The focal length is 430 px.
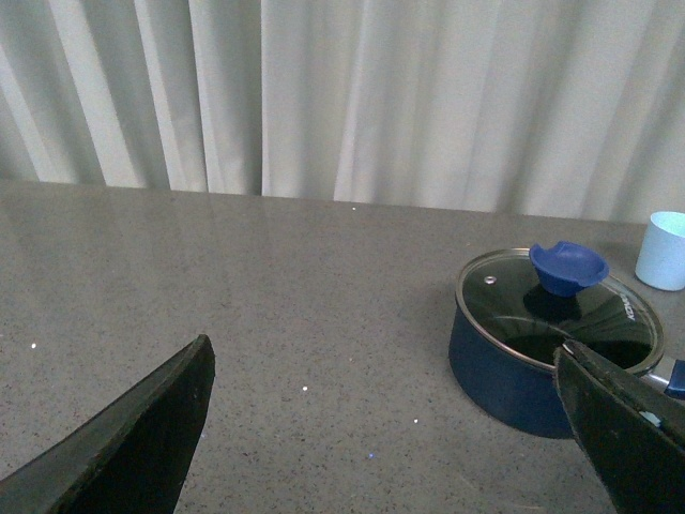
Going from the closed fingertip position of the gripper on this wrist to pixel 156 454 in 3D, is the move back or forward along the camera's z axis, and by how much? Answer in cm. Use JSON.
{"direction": "back", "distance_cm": 2.6}

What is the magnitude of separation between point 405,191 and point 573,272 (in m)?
0.421

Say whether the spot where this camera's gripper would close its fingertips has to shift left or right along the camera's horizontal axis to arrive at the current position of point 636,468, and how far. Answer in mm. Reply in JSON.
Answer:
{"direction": "right", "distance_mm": 45}

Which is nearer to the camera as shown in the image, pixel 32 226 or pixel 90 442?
pixel 90 442

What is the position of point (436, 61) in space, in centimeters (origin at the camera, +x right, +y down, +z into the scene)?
(13.8, -29.6, 62.3)

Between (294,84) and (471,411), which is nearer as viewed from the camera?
(471,411)

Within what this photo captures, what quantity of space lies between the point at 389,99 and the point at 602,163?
1.180 ft

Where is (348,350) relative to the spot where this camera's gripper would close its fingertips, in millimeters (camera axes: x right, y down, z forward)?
(-2, 69, 340)

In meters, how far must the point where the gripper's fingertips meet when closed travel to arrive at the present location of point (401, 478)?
0.269

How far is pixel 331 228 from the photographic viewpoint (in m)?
0.684

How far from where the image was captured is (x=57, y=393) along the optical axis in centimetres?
38.8

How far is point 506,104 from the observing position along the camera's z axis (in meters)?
0.636

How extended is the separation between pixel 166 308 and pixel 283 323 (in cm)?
14.3

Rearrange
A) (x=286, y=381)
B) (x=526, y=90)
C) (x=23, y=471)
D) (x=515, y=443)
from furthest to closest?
(x=526, y=90) → (x=286, y=381) → (x=515, y=443) → (x=23, y=471)

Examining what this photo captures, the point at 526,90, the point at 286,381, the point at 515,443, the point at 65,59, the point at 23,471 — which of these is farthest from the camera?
the point at 65,59

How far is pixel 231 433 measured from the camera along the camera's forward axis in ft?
1.163

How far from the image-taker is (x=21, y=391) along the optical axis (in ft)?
1.280

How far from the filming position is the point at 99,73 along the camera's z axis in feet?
2.207

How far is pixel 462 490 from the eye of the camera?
1.044ft

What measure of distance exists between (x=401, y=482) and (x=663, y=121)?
2.212 feet

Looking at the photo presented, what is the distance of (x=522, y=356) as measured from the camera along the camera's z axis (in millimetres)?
317

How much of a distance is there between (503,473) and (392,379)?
4.82 inches

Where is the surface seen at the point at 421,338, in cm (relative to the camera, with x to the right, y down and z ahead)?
(8.5, 8.1, 45.9)

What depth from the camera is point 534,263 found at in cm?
36.9

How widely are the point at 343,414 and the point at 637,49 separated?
622mm

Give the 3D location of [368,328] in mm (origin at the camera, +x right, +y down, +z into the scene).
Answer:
(29, 71, 472)

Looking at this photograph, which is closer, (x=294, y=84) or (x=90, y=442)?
(x=90, y=442)
